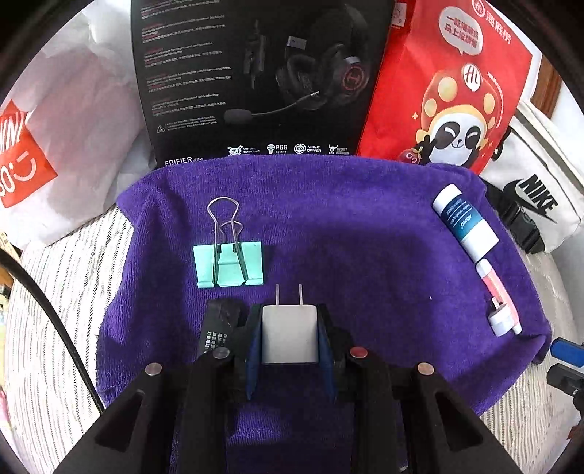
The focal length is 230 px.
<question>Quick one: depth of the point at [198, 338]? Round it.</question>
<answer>12 cm.</answer>
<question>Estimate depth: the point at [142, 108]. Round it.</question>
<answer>13 cm.</answer>
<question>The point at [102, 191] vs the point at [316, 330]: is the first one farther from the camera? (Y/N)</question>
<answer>Y.</answer>
